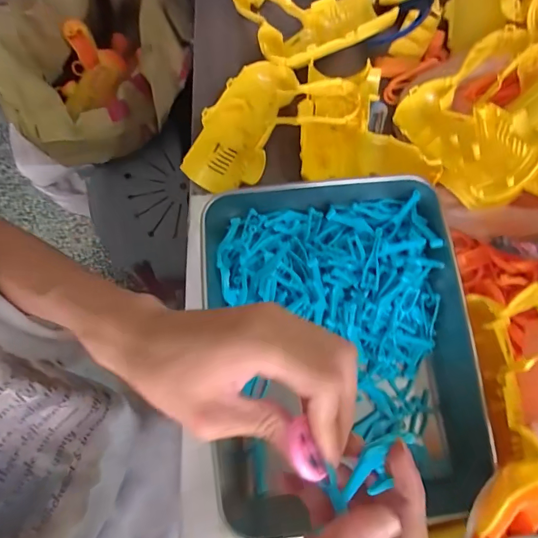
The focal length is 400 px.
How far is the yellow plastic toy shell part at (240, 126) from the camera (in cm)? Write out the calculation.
Endpoints: (268, 61), (212, 193)
Physical size ≈ 13.6 cm
Size in pixels = √((268 − 212)² + (193 − 61)²) = 143 px
Distance from the camera = focal length × physical size / size in pixels = 400 × 13.6 / 143 = 38.0 cm
